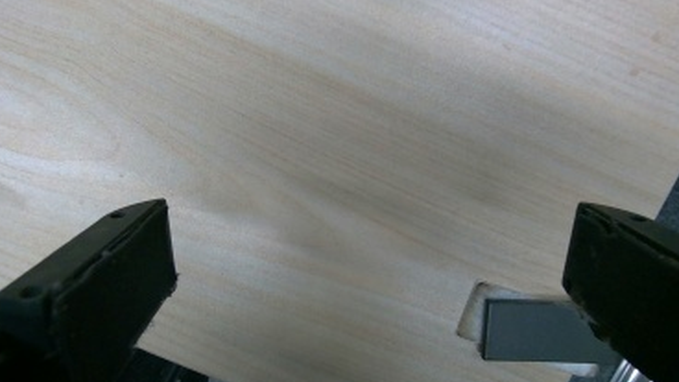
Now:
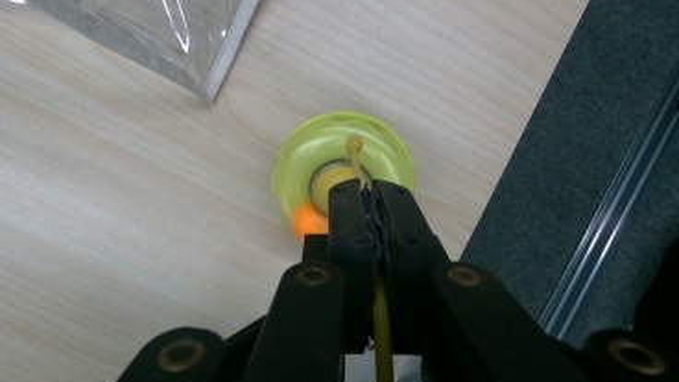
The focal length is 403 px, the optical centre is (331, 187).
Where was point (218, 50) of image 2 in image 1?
out of view
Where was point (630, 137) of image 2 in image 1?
out of view
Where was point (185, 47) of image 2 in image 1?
out of view
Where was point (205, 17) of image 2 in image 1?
out of view
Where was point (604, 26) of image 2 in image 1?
out of view
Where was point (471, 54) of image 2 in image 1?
out of view
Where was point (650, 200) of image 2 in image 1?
out of view
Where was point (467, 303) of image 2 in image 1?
on the gripper
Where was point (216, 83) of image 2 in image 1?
out of view
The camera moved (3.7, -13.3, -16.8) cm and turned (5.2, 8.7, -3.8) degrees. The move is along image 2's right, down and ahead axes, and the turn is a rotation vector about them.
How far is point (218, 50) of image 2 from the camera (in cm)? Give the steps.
Match in image 1: out of view, so can't triangulate
Depth ≈ 27.7 cm
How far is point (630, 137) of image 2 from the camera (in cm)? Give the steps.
Match in image 1: out of view, so can't triangulate
Depth ≈ 105.2 cm
